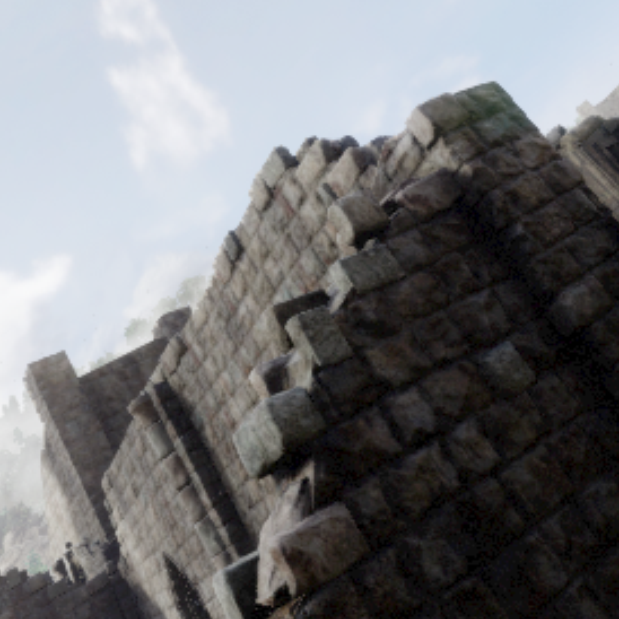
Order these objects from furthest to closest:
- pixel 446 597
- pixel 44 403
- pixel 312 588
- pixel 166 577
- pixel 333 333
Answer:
1. pixel 44 403
2. pixel 166 577
3. pixel 333 333
4. pixel 446 597
5. pixel 312 588

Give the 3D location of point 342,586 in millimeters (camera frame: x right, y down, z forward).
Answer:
(184, 1683, 5114)

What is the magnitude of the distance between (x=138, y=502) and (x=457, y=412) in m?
14.7

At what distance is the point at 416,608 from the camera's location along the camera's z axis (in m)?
5.24

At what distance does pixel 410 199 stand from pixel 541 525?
9.22 ft

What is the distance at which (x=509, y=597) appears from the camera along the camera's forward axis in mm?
5512

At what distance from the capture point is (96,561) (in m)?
24.0

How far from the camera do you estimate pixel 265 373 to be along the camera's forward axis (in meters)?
6.10

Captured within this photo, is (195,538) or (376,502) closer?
(376,502)

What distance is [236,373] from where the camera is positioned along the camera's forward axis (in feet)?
42.1

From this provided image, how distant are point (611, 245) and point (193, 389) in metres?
9.20

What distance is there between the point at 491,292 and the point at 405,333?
3.46 feet

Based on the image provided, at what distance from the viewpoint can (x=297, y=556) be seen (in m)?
5.05

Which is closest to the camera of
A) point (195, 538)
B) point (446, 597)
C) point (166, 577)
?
point (446, 597)

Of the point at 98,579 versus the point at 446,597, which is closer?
the point at 446,597

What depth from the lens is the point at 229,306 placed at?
12.2 metres

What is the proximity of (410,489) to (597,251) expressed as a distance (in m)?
3.05

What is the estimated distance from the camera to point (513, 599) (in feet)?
18.1

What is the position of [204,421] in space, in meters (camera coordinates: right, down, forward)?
(-2.06, 2.01, 14.58)

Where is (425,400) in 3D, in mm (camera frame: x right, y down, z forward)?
(880, 646, 5954)

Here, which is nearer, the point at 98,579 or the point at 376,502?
the point at 376,502

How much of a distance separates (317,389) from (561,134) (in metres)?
13.6

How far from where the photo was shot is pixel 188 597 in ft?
62.7
